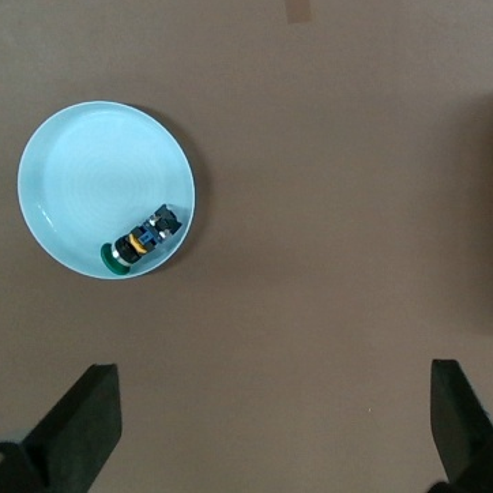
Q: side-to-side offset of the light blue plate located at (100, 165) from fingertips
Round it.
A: 21 cm to the left
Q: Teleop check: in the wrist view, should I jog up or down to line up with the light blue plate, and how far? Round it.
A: 4 cm up
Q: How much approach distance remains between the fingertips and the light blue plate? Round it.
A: 39 cm
